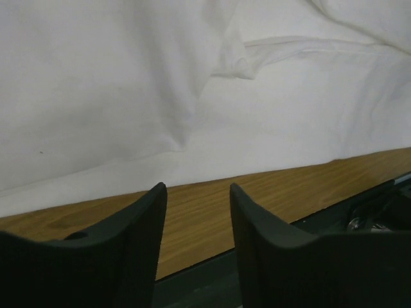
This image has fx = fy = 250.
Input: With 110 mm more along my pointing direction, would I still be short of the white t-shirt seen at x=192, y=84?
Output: No.
